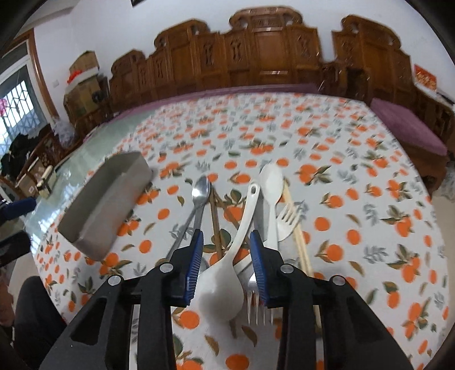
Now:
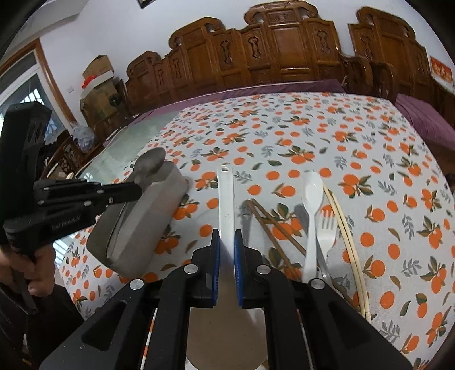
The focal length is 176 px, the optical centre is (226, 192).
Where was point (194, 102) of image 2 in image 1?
[172, 101]
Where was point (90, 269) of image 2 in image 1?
[61, 254]
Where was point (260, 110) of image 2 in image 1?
[230, 108]
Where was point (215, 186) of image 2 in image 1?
[177, 175]
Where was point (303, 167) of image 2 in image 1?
[261, 158]
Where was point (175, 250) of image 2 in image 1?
[135, 231]
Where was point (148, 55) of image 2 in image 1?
[133, 53]
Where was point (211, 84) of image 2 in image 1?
[191, 85]
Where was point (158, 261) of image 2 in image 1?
[120, 243]
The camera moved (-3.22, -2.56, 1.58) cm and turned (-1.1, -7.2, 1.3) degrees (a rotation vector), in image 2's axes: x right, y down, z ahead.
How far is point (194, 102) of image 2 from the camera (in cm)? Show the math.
Same point in image 1: (172, 101)
Lens distortion: too large to triangulate
Estimated depth: about 118.4 cm
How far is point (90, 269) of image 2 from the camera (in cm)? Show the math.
Same point in image 1: (61, 254)
Lens distortion: too large to triangulate
Estimated depth: about 25.3 cm
